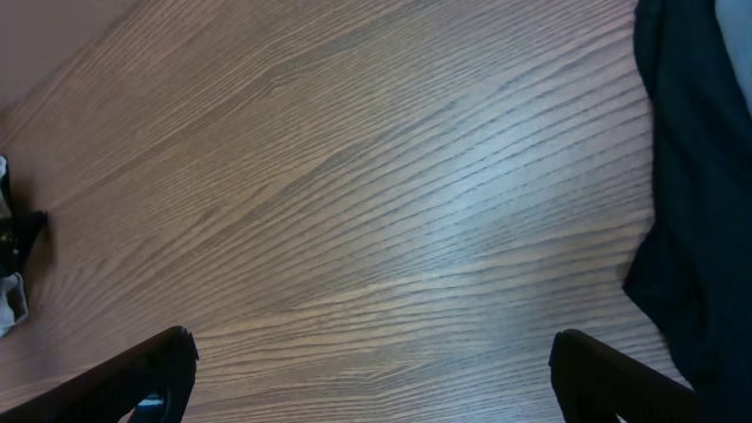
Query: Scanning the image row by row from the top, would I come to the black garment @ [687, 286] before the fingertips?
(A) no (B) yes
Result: (B)
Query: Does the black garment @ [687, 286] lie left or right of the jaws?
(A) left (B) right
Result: (B)
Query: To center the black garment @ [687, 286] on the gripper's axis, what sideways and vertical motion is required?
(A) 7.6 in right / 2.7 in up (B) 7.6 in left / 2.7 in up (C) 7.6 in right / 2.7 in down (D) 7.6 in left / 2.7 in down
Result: (C)
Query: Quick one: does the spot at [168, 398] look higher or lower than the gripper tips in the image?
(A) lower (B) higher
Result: (A)
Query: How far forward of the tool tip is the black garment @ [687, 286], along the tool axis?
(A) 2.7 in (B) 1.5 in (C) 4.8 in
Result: (C)
